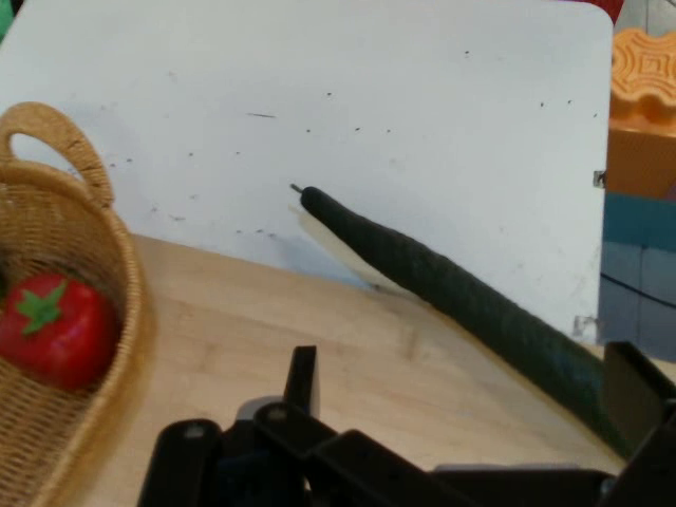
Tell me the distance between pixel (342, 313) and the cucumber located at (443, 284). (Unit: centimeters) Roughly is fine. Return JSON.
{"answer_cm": 8}
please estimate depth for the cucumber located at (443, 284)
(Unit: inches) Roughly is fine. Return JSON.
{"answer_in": 17}
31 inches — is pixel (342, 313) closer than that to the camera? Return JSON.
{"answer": true}
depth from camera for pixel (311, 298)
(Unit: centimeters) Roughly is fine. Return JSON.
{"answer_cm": 48}
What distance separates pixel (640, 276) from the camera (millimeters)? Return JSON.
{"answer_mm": 1104}
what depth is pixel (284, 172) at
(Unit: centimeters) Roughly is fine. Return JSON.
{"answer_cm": 56}
